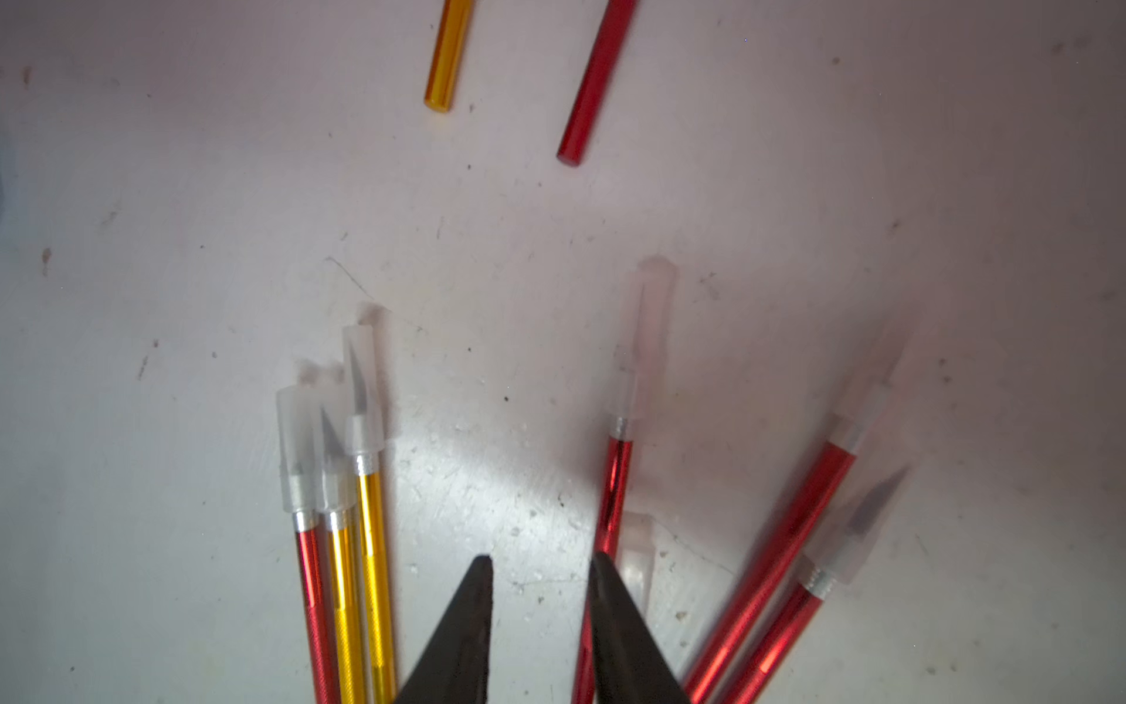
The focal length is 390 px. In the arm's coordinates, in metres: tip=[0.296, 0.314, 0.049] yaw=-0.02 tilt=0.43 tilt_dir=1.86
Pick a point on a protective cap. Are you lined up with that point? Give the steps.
Protective cap: at (361, 414)
Going straight down, the gripper lands at: (562, 503)
Gap right in the picture: about -0.070 m
Gap up in the picture: about 0.027 m
Picture right, in the arm's axes = (cos(yaw), sin(yaw)) = (cos(-0.02), sin(-0.02)) = (1.000, -0.020)
Picture up, in the arm's axes = (-sin(yaw), cos(yaw)) = (0.020, 1.000)
Move = gap right * picture right + gap up * picture up = -0.070 * (1.000, -0.020) + 0.027 * (0.020, 1.000) = (-0.069, 0.028) m
Goal = tip + move = (0.296, 0.314) + (-0.069, 0.028) = (0.227, 0.342) m
Length of the move = sqrt((-0.069)^2 + 0.028^2) = 0.074 m
Lined up (within 0.02 m)? 0.074 >= 0.02, so no
